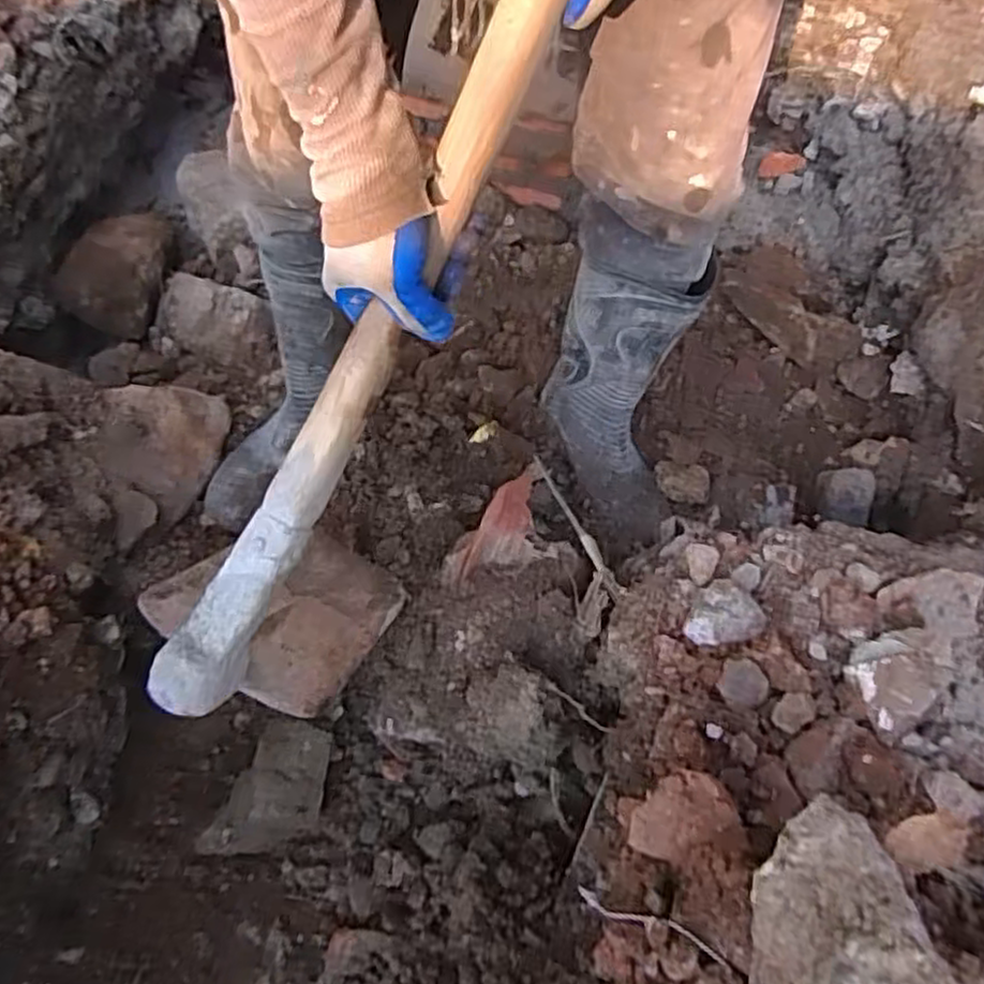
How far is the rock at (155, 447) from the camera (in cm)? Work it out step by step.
Opposite edges: (170, 384), (171, 525)
True span ≈ 16.3 cm
Apparent span = √((171 − 170)² + (525 − 384)²) = 141 px
Focal length ≈ 780 px
Depth = focal length × true span / apparent span = 780 × 16.3 / 141 = 90.2 cm
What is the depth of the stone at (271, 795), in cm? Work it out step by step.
Opposite edges: (306, 722), (224, 856)
True span ≈ 14.2 cm
Apparent span = √((306 − 224)² + (856 − 722)²) = 157 px
Depth = focal length × true span / apparent span = 780 × 14.2 / 157 = 70.5 cm
